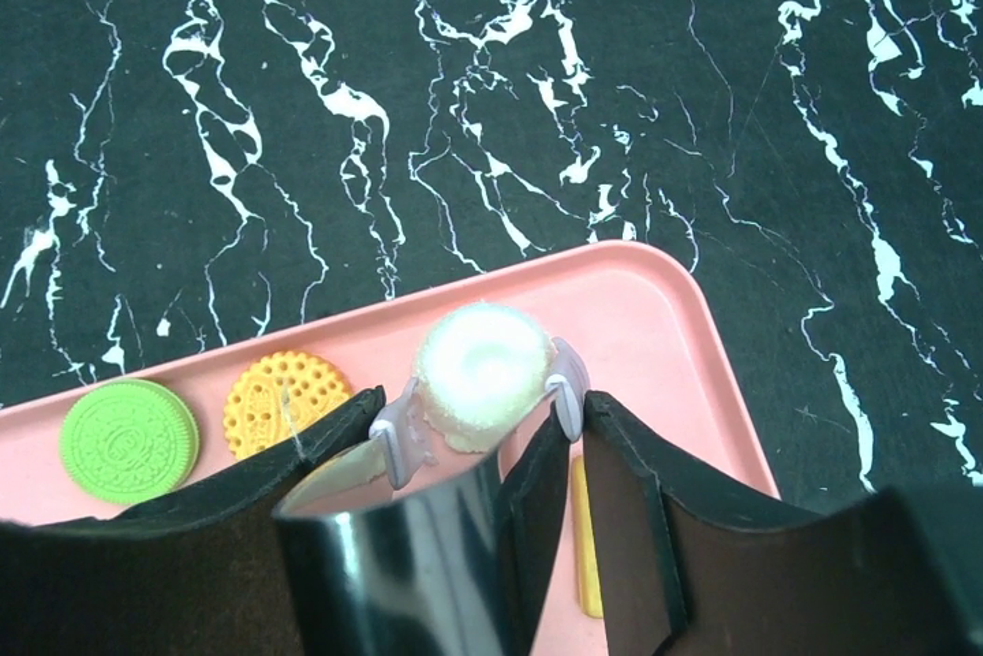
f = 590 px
If this photo were printed across a two-page spread, which page would the round green pastry be on, left or right?
Answer:
left
Suppose the yellow dotted biscuit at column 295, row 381 is rotated so it points at the round green pastry. Does it then point left or right in the camera's view?
Answer:
left
Is there more horizontal room between the yellow dotted biscuit and the right edge of the photo than between it and the left edge?
Answer:
yes
